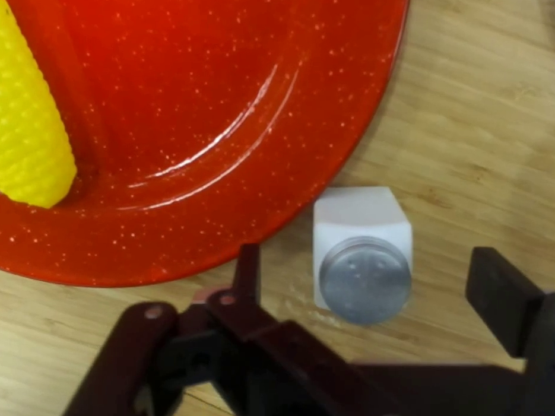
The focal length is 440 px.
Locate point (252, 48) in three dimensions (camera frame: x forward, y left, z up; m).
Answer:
(0.189, 0.011, 0.069)

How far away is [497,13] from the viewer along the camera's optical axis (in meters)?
0.182

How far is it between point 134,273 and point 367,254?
0.117 m

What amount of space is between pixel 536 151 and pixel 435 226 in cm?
5.7

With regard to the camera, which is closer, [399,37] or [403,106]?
[399,37]

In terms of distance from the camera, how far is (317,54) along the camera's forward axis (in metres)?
0.180

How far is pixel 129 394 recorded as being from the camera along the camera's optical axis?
0.084m

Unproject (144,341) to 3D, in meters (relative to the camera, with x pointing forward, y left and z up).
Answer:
(0.099, 0.030, -0.030)

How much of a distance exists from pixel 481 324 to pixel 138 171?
0.194 m

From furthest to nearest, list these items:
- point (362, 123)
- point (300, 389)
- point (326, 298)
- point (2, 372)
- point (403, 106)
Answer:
point (2, 372) > point (403, 106) > point (362, 123) > point (326, 298) > point (300, 389)

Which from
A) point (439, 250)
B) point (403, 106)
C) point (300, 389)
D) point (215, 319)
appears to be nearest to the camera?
point (300, 389)

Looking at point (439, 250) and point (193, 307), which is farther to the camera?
point (439, 250)

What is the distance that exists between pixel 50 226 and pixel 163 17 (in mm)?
108

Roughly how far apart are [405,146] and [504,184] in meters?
0.052

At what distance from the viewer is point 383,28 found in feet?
0.547

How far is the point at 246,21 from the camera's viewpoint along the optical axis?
0.605 feet

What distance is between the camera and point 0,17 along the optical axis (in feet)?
0.535

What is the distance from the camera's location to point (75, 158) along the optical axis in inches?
8.15

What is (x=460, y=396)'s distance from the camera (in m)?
0.085

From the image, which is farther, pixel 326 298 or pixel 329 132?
pixel 329 132

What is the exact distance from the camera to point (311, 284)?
0.230 m

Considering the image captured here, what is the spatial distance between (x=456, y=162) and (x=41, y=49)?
192mm

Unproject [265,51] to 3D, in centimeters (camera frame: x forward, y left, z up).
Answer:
(18.9, 0.5, 6.8)
